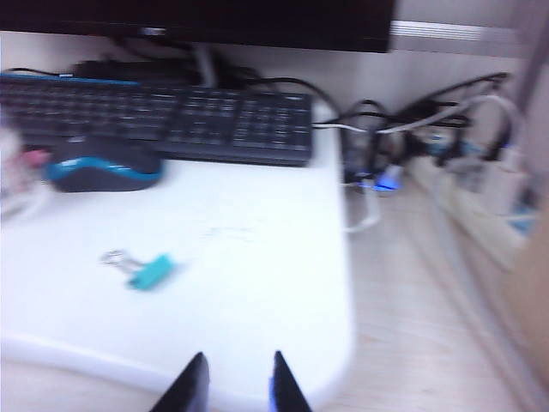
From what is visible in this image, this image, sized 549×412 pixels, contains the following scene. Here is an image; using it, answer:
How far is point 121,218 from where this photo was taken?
0.989 ft

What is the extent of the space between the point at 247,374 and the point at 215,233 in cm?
11.8

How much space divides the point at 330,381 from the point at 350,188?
0.975ft

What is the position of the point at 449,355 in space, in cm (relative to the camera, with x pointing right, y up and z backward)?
(12.0, -10.7, -27.8)

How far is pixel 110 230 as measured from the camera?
11.36 inches

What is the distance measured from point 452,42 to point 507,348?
408mm

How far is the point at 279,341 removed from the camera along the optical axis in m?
0.214

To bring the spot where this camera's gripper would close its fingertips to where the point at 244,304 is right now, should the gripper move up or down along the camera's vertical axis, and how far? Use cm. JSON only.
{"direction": "down", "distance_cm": 2.3}

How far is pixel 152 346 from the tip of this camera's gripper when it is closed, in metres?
0.132

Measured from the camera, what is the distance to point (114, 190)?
1.090 feet

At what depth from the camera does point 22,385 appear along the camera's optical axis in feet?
0.806

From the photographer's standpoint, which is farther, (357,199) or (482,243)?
(357,199)

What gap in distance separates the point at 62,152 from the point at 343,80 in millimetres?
394

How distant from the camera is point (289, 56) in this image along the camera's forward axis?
55.8 cm

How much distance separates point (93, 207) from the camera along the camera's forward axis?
0.312 meters

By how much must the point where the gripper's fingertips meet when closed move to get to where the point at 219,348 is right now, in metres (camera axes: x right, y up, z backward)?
(-0.023, -0.039, -0.112)

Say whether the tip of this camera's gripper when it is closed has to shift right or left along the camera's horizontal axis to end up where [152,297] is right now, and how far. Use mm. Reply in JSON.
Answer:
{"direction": "left", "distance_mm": 68}

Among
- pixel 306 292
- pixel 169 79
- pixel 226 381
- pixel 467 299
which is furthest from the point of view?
pixel 169 79

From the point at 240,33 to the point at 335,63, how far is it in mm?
167

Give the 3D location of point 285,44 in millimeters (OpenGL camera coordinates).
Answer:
(7, 183, -448)

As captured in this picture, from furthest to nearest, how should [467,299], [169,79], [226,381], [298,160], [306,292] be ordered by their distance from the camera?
[169,79]
[298,160]
[467,299]
[306,292]
[226,381]

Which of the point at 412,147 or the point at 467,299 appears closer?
the point at 467,299

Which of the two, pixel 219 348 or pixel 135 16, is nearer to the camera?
pixel 219 348

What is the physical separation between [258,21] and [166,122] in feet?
0.509

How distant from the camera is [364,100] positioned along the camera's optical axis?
22.36 inches

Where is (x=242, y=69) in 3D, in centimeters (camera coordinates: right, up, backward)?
(-5.3, 19.2, -55.8)

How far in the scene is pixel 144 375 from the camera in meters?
0.198
